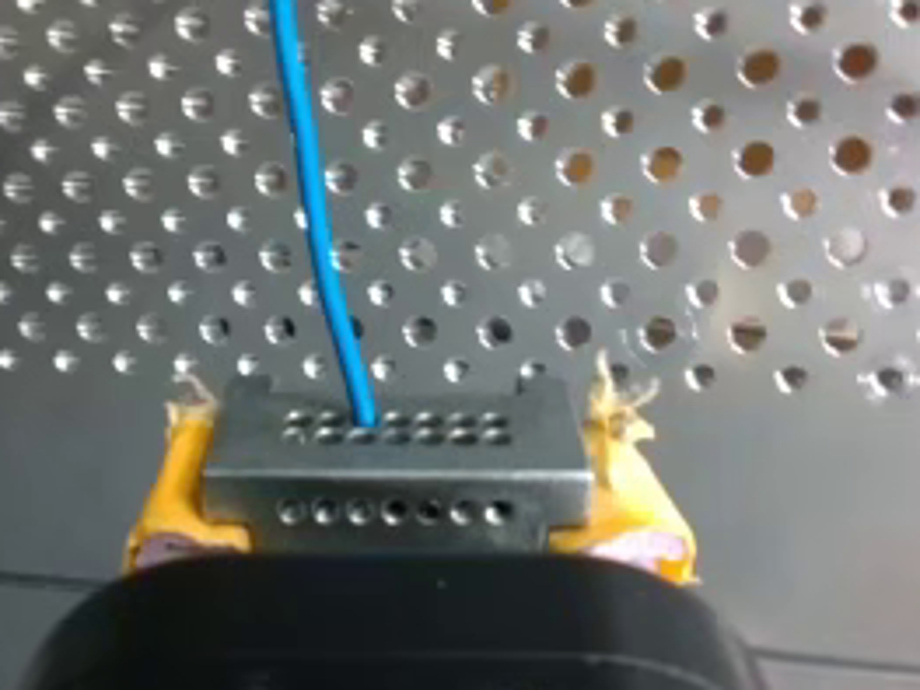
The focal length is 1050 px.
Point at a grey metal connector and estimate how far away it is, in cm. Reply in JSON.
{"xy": [386, 478], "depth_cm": 11.4}
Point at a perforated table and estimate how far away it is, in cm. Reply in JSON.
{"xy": [792, 162], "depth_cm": 25.7}
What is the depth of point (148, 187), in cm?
31.7
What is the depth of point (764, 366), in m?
0.268
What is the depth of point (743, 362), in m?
0.270
